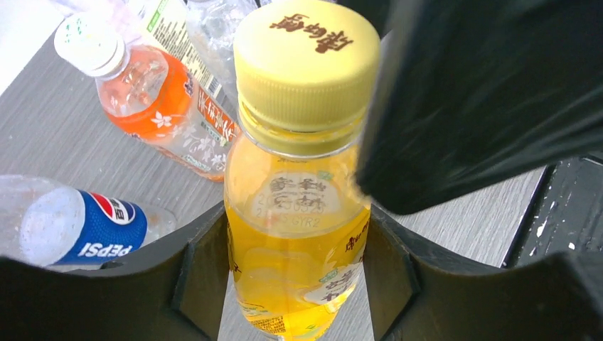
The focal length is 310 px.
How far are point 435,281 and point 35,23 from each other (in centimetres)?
66.7

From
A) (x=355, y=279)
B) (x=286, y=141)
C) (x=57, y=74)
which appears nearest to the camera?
(x=286, y=141)

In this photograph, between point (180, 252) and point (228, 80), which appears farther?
point (228, 80)

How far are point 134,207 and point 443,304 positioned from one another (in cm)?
30.4

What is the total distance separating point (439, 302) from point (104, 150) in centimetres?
45.9

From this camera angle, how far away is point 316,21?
0.062 m

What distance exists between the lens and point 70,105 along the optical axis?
441 mm

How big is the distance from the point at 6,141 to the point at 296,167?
562 millimetres

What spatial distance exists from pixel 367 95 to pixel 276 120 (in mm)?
20

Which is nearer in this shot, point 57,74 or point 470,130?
point 470,130

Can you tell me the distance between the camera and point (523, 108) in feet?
0.125

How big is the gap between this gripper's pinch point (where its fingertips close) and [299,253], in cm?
5.2

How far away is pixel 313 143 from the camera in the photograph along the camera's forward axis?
7.1cm

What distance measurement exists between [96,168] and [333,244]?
41.7 centimetres

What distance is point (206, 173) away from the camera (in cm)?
32.0

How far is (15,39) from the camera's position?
1.555 feet

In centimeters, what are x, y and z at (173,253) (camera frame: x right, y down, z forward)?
(-3.5, 2.3, 8.4)

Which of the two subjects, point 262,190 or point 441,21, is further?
point 262,190

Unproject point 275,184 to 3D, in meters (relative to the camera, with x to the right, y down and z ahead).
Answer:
(-0.007, 0.004, 0.083)

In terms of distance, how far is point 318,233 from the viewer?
3.69 inches

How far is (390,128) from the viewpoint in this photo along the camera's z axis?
4.3 centimetres

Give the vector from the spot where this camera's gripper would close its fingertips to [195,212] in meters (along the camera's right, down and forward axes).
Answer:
(-0.123, 0.030, 0.217)

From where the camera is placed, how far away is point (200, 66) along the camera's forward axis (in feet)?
1.094

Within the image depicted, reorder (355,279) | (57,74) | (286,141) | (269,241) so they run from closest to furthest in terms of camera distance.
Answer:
(286,141) → (269,241) → (355,279) → (57,74)

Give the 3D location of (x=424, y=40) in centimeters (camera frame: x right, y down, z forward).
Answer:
(1.4, -1.5, 3.5)

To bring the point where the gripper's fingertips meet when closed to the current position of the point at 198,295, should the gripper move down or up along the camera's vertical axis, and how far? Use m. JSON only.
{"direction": "down", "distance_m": 0.020}

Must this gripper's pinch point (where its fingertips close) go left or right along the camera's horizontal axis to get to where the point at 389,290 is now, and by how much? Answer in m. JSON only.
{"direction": "right", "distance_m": 0.031}
